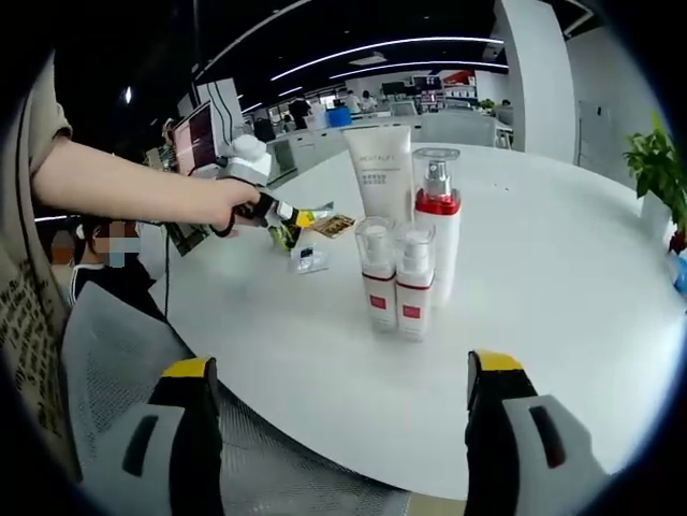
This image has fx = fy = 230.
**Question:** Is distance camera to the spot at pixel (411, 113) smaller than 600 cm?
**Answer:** yep

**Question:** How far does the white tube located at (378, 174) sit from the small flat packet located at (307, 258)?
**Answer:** The distance is about 20.8 cm.

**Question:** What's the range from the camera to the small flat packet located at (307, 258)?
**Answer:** About 36.2 cm from the camera.

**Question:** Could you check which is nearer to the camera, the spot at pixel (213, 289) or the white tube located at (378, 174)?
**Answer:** The nearer one is the white tube located at (378, 174).

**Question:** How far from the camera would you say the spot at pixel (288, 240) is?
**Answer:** The spot at pixel (288, 240) sits about 38.5 cm away.

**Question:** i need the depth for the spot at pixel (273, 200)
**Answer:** Depth: 31.8 cm.

